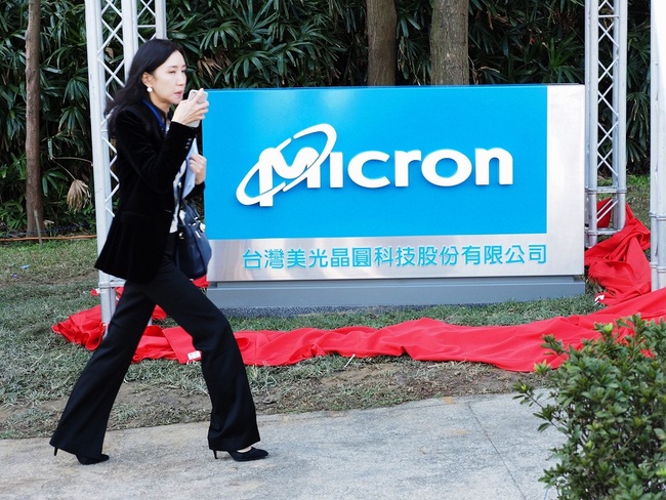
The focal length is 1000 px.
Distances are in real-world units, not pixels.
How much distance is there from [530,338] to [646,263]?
88.9 inches

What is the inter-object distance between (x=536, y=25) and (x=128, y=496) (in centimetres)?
1112

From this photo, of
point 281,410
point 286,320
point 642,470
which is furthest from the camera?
point 286,320

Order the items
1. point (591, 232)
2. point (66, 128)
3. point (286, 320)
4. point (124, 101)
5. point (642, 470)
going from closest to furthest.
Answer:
1. point (642, 470)
2. point (124, 101)
3. point (286, 320)
4. point (591, 232)
5. point (66, 128)

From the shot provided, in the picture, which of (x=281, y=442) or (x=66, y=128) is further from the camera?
(x=66, y=128)

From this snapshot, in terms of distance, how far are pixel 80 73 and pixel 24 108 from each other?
0.86m

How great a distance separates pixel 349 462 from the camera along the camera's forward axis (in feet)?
13.9

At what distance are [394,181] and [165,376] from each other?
2.39m

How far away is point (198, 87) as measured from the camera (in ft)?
41.8

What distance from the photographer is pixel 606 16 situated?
834 centimetres

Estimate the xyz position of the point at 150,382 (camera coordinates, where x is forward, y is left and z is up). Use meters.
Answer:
(5.70, 1.04, -0.75)

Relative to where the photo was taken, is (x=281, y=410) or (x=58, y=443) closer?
(x=58, y=443)

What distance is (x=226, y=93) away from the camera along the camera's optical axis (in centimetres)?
722

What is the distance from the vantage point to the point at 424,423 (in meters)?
4.74

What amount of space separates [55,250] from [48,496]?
778 cm

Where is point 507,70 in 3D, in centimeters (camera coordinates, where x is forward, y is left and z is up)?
(1384, -241, 248)

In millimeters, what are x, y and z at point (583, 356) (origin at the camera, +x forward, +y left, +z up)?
(2725, -679, -288)

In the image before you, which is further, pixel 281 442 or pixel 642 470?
pixel 281 442

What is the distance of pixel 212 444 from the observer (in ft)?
13.9

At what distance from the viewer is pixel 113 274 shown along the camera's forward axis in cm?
412

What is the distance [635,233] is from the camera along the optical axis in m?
8.24

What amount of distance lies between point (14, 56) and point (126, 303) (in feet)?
30.2

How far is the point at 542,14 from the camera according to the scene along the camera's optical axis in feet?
45.4
